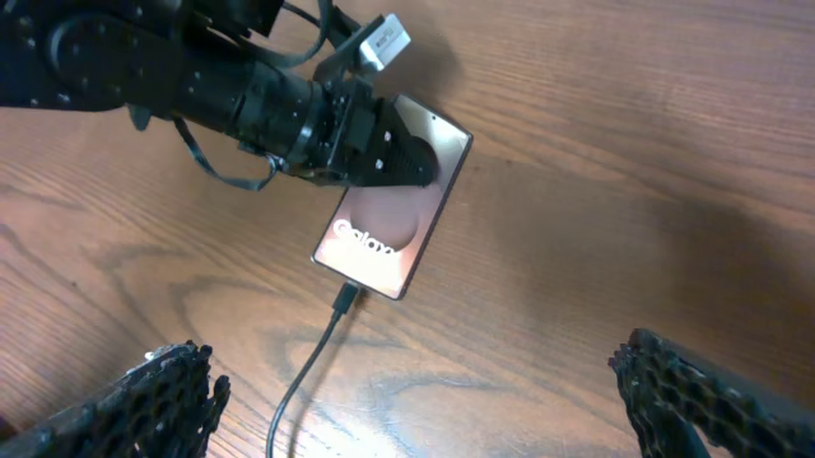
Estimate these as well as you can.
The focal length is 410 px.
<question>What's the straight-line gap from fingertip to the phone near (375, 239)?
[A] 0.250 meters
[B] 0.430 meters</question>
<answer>A</answer>
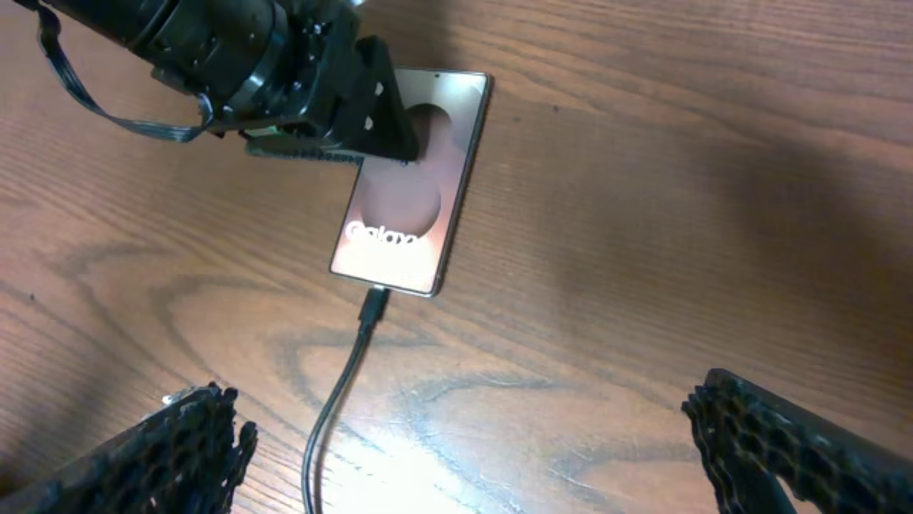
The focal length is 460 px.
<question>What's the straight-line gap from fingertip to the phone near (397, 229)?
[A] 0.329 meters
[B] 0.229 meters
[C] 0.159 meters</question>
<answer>B</answer>
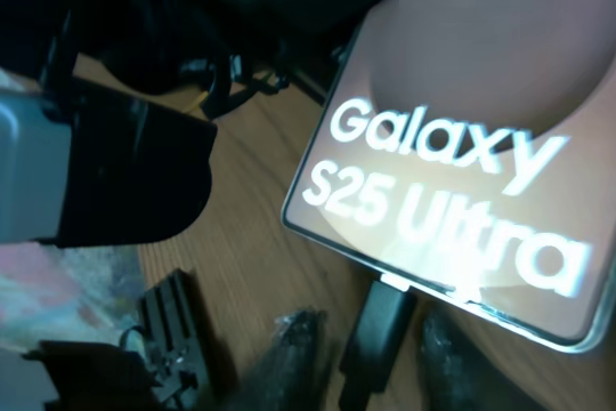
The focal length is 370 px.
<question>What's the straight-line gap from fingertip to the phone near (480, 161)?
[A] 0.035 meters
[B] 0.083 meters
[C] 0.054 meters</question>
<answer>C</answer>
